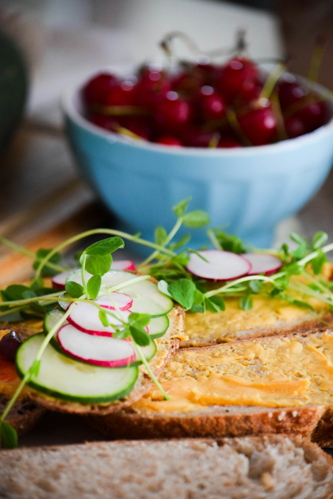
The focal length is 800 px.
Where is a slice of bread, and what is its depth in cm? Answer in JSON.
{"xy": [142, 379], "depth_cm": 30.6}
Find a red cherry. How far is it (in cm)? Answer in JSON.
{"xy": [236, 77], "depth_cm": 45.4}
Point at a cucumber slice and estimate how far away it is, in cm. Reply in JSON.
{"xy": [73, 376], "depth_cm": 29.1}
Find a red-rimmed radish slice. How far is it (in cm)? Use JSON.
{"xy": [96, 348], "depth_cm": 29.5}
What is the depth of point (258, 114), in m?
0.438
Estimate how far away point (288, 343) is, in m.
0.349
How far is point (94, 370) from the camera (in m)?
0.293
